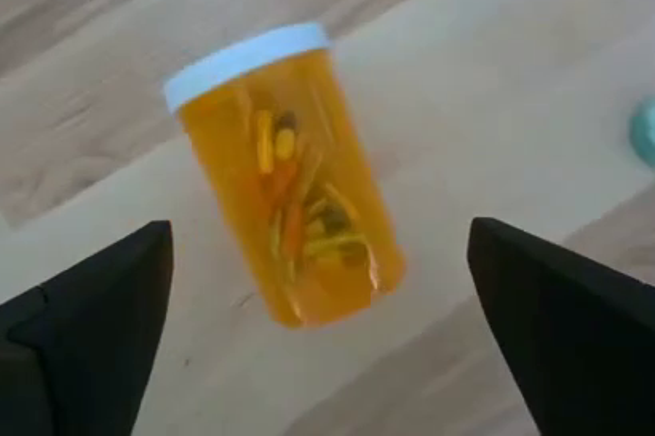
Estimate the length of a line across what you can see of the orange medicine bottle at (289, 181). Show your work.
Actual size: about 7.5 cm
Edges: (238, 44), (340, 317)
Apparent size = sqrt((340 - 238)^2 + (317 - 44)^2) = 291 px
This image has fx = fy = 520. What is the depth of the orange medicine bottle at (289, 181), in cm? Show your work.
Depth = focal length * actual size / apparent size = 520 * 7.5 / 291 = 13.4 cm
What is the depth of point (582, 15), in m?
0.16
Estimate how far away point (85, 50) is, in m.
0.16
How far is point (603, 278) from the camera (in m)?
0.08
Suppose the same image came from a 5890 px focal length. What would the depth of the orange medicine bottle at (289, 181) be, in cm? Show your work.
Depth = focal length * actual size / apparent size = 5890 * 7.5 / 291 = 151.8 cm
